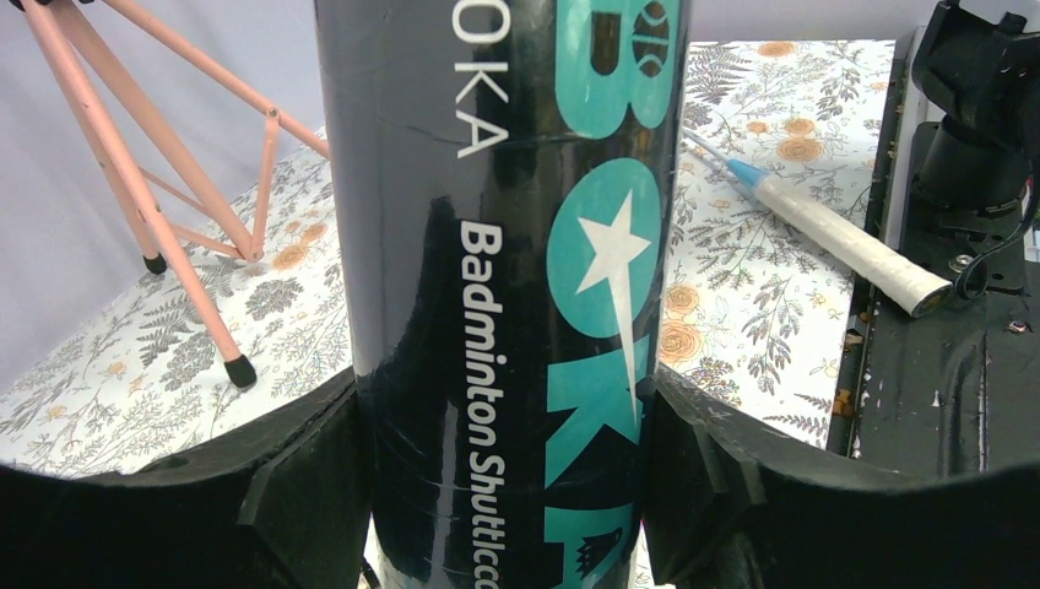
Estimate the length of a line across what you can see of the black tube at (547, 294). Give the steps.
Actual size ≈ 5.7 cm
Endpoints: (347, 294), (661, 294)
Size in pixels = 661 − 347 = 314 px
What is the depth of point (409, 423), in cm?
9.4
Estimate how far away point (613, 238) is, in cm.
8.4
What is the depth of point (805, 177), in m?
0.47
